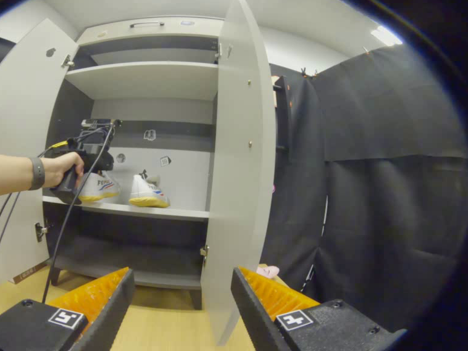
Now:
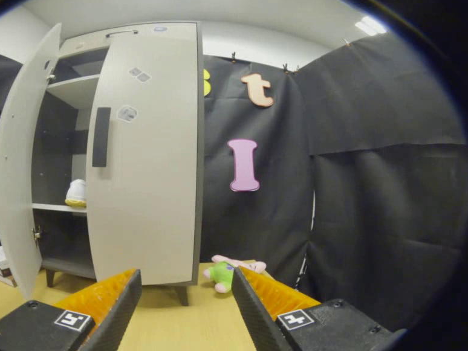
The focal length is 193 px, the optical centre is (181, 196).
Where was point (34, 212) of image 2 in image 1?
[44, 205]
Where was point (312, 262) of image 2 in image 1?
[320, 268]
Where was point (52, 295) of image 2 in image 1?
[53, 294]
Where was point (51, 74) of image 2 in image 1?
[70, 61]
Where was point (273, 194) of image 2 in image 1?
[287, 198]
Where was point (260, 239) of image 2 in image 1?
[271, 244]
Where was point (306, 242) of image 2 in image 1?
[316, 248]
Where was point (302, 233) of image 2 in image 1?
[312, 239]
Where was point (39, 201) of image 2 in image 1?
[49, 194]
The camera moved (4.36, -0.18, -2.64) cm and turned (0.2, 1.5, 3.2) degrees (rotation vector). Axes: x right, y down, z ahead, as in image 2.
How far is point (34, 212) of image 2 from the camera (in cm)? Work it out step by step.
Match in image 1: (44, 205)
Lens distortion: too large to triangulate
Depth by eye ≈ 47.8 cm
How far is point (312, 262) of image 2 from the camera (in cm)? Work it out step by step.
Match in image 1: (320, 268)
Lens distortion: too large to triangulate
Depth by eye ≈ 94.9 cm
